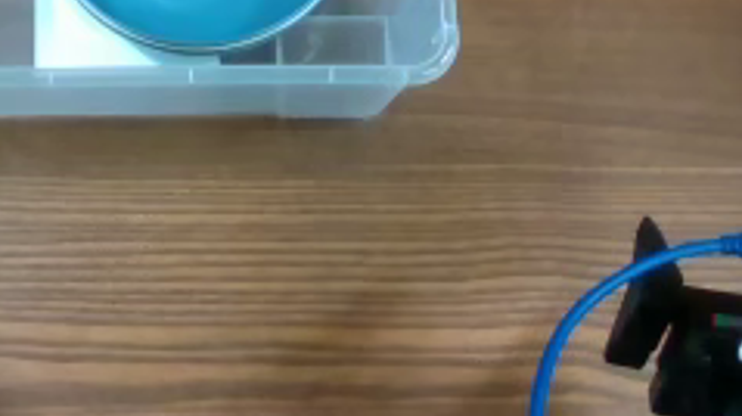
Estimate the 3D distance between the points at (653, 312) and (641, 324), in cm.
1.0
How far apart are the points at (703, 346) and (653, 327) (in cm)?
3.0
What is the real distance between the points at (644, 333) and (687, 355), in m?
0.03
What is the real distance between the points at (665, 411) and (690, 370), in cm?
3.2
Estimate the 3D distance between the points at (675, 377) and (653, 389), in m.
0.02
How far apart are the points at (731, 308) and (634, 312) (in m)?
0.04
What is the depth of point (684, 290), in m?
0.68
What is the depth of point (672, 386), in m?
0.69
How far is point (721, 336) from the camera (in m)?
0.66
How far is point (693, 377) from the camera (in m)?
0.68
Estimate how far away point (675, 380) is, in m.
0.68
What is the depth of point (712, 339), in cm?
66.2
